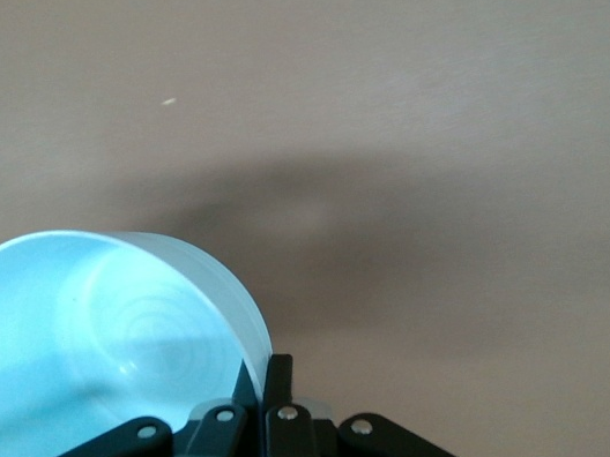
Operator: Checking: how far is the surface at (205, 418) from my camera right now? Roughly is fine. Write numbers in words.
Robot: Twelve centimetres.
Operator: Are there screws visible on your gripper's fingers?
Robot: Yes, several silver-coloured ones.
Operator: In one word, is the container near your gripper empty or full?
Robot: Empty
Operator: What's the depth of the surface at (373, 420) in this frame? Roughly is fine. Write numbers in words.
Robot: Eleven centimetres.
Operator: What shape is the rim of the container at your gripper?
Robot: The rim is round, curving like a circle.
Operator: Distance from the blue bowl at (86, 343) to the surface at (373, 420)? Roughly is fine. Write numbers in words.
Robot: Twelve centimetres.
